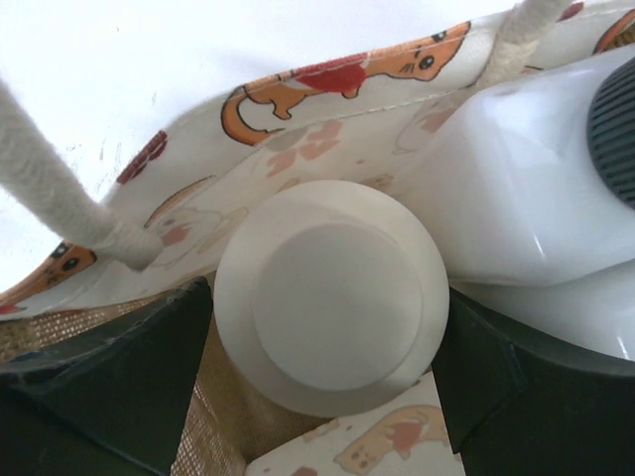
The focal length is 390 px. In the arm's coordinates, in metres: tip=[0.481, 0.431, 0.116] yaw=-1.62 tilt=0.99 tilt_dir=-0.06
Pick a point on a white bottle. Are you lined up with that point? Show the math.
White bottle: at (516, 208)
Spot straight below the gripper: (315, 286)
Offset right in the picture ≈ 0.041 m
Offset up in the picture ≈ 0.017 m
Picture right, in the arm's axes = (cos(yaw), sin(yaw)) = (cos(-1.62), sin(-1.62)) = (-0.049, -0.999)
Picture up, in the arm's axes = (-sin(yaw), cos(yaw)) = (0.999, -0.049)
Move = offset right * picture right + offset up * picture up = 0.041 * (-0.049, -0.999) + 0.017 * (0.999, -0.049) = (0.015, -0.042) m
New position = tip + move = (0.481, 0.431) + (0.015, -0.042) = (0.496, 0.389) m
Length of the move = sqrt(0.015^2 + (-0.042)^2) = 0.045 m
Lined up (within 0.02 m)? 0.045 >= 0.02, so no
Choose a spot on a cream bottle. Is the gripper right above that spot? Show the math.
Cream bottle: at (332, 298)
Spot straight below the gripper: (315, 286)
Offset right in the picture ≈ 0.004 m
Offset up in the picture ≈ -0.002 m
Picture right, in the arm's axes = (cos(yaw), sin(yaw)) = (cos(-1.62), sin(-1.62)) = (-0.049, -0.999)
Picture up, in the arm's axes = (-sin(yaw), cos(yaw)) = (0.999, -0.049)
Move = offset right * picture right + offset up * picture up = 0.004 * (-0.049, -0.999) + (-0.002) * (0.999, -0.049) = (-0.002, -0.004) m
New position = tip + move = (0.481, 0.431) + (-0.002, -0.004) = (0.479, 0.427) m
Length of the move = sqrt((-0.002)^2 + (-0.004)^2) = 0.004 m
Lined up (within 0.02 m)? 0.004 < 0.02, so yes
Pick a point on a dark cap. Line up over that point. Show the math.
Dark cap: at (618, 129)
Spot straight below the gripper: (315, 286)
Offset right in the picture ≈ 0.057 m
Offset up in the picture ≈ 0.030 m
Picture right, in the arm's axes = (cos(yaw), sin(yaw)) = (cos(-1.62), sin(-1.62)) = (-0.049, -0.999)
Picture up, in the arm's axes = (-sin(yaw), cos(yaw)) = (0.999, -0.049)
Move = offset right * picture right + offset up * picture up = 0.057 * (-0.049, -0.999) + 0.030 * (0.999, -0.049) = (0.027, -0.058) m
New position = tip + move = (0.481, 0.431) + (0.027, -0.058) = (0.508, 0.373) m
Length of the move = sqrt(0.027^2 + (-0.058)^2) = 0.064 m
Lined up before the move (within 0.02 m)? 0.064 >= 0.02, so no
